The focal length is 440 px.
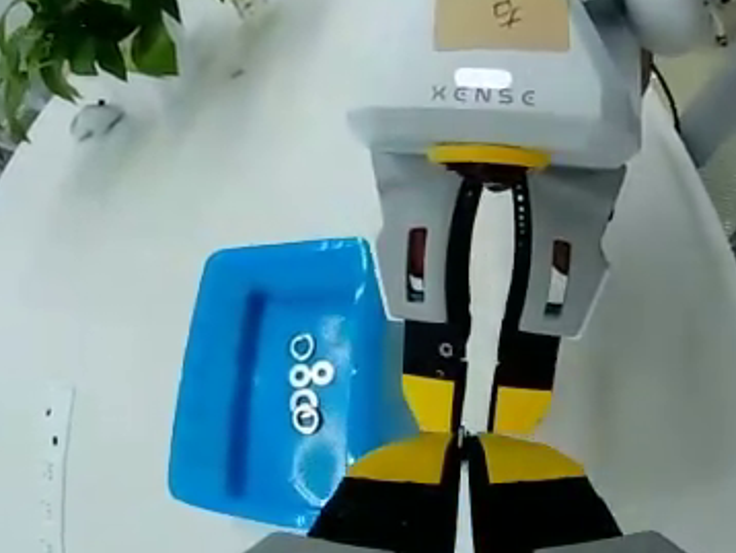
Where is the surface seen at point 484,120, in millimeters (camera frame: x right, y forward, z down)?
(20, 71, -28)

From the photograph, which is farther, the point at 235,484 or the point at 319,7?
the point at 319,7

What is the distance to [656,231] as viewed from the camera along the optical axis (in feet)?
0.849

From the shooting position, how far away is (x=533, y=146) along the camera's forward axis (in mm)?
75

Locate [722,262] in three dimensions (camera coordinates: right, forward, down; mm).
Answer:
(247, 231, -5)

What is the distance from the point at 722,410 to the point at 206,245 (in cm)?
41.7

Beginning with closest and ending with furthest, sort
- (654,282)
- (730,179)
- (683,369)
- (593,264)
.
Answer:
(593,264) < (683,369) < (654,282) < (730,179)

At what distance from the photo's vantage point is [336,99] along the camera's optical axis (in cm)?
42.5

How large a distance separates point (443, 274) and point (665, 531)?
0.668ft

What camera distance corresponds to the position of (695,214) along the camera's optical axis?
0.254 metres

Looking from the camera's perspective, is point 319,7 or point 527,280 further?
point 319,7

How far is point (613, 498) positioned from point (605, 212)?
17.5 centimetres

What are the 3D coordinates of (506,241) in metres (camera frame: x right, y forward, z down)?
(0.097, 0.292, -0.024)

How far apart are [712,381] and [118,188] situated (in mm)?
617

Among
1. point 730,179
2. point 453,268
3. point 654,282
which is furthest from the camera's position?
point 730,179

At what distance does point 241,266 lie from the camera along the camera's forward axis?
296 millimetres

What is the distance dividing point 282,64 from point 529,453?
52.9cm

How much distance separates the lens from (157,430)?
299mm

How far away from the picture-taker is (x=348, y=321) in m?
0.294

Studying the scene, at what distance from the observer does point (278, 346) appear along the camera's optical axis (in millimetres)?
301

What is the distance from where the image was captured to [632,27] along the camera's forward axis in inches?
2.76

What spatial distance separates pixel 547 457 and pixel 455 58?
8.8 centimetres

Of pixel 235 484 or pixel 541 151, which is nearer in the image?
pixel 541 151
